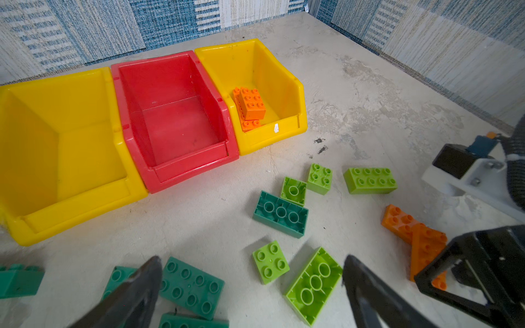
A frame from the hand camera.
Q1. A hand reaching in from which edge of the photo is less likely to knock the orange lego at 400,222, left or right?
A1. left

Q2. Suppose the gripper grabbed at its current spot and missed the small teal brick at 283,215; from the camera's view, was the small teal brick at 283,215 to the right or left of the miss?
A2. right

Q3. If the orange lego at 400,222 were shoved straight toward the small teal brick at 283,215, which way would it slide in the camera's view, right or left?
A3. left

